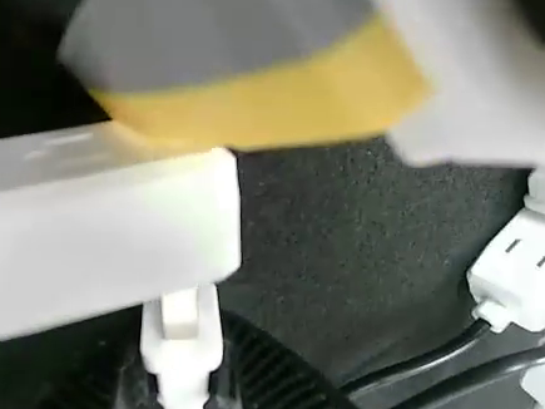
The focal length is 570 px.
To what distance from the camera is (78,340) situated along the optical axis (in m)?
0.124

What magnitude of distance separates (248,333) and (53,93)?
58 mm

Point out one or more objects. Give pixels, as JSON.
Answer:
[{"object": "white block", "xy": [45, 235]}]

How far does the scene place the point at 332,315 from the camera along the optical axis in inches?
7.58

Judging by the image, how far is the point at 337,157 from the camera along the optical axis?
15.4 centimetres

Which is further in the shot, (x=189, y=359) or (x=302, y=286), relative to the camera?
(x=302, y=286)

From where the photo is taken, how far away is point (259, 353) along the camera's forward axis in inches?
4.19

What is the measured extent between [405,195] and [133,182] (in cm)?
12.2

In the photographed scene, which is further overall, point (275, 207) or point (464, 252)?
point (464, 252)

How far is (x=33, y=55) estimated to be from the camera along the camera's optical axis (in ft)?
0.294

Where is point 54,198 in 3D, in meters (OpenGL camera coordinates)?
(-0.029, 0.001, -0.074)

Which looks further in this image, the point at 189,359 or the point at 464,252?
the point at 464,252

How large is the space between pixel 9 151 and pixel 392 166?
11.7 centimetres

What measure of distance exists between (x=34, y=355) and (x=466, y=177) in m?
0.151

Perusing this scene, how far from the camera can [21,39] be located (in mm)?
87

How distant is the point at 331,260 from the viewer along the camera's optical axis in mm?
176

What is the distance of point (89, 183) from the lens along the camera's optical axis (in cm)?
7.6

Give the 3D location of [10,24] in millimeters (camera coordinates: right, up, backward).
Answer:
(-40, 27, -85)
